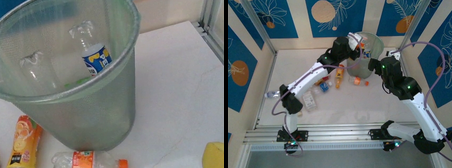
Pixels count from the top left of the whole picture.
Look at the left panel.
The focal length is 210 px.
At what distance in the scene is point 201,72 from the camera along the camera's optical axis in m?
0.562

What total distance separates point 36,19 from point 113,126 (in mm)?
264

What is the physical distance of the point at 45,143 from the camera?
50.9 centimetres

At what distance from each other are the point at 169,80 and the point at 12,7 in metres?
0.462

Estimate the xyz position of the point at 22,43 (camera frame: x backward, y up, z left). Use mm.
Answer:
(-398, 81, 179)

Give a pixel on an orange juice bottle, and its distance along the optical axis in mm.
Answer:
(22,153), 441 mm

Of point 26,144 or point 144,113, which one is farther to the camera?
point 144,113

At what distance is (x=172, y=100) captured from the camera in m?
0.527

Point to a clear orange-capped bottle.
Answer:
[88,166]

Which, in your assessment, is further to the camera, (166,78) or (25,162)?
(166,78)

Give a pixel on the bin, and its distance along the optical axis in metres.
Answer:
(83,104), 0.286 metres

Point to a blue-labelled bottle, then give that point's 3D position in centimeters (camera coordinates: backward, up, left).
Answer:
(97, 59), at (-43.0, 5.2, 3.0)

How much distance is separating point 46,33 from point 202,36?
48.2cm

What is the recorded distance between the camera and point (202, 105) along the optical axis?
508mm

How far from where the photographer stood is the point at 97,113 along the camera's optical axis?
0.328 meters

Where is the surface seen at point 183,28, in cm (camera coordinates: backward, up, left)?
(-66.9, 17.8, -22.8)

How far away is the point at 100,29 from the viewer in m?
0.441

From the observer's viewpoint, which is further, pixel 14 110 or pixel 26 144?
pixel 14 110

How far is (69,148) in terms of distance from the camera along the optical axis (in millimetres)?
478

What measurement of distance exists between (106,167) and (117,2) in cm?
31.4

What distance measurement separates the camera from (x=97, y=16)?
0.417m
